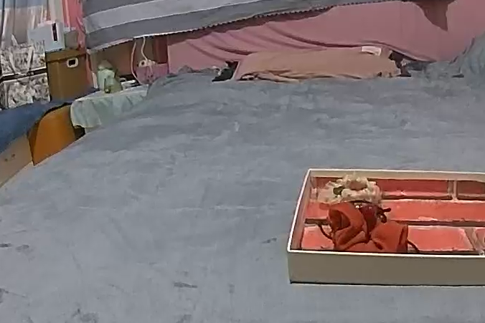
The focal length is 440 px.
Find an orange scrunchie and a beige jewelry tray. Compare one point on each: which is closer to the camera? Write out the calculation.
Orange scrunchie: at (357, 230), depth ≈ 44.6 cm
Beige jewelry tray: at (437, 215), depth ≈ 55.4 cm
Depths: 44.6 < 55.4
Closer to the camera: orange scrunchie
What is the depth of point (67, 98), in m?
2.00
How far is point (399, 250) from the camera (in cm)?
43.2
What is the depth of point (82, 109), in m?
1.88
